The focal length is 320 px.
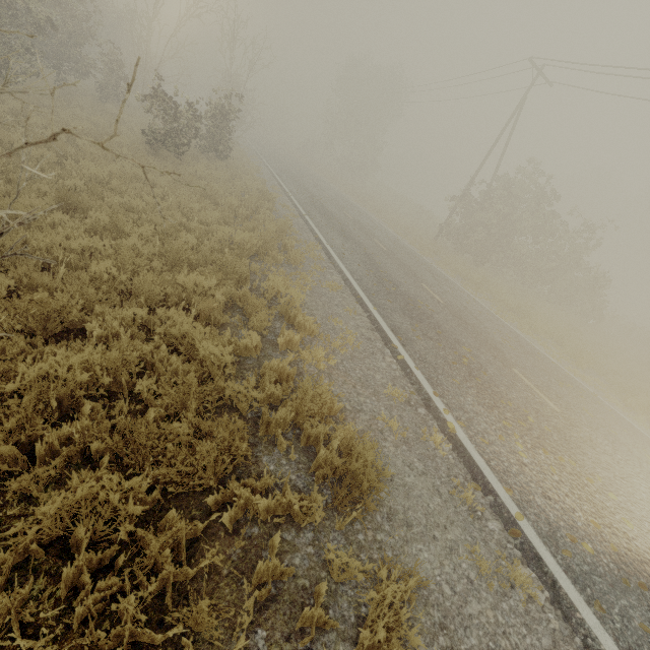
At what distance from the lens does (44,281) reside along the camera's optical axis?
4.72 meters

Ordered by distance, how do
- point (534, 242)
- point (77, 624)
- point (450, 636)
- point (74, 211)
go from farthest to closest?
point (534, 242), point (74, 211), point (450, 636), point (77, 624)

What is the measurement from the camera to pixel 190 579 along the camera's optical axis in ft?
9.23

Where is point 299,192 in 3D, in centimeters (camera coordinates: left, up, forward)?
(163, 832, 2041)

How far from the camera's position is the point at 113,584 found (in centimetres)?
251

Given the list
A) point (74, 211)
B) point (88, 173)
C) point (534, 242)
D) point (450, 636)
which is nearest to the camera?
point (450, 636)

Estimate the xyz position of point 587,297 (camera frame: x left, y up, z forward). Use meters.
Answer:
(-16.56, 1.76, 20.50)

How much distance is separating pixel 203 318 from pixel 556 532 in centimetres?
621

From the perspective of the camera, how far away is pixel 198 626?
8.27 ft

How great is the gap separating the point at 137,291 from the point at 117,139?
37.0 ft

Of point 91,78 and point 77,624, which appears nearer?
point 77,624

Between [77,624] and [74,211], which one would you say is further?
[74,211]

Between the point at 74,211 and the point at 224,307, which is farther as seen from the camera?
the point at 74,211

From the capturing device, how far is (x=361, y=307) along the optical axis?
8883 millimetres

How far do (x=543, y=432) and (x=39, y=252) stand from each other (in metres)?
9.58

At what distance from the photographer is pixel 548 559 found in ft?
13.3

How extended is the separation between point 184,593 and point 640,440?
10.6 metres

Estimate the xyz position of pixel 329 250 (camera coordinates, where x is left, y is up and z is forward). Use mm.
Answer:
(-170, 2778, 12094)

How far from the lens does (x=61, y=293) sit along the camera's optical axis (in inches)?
195

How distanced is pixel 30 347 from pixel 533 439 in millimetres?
8015

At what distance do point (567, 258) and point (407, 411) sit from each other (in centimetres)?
2018

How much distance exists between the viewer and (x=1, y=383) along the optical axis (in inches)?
126

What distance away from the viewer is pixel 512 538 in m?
4.23
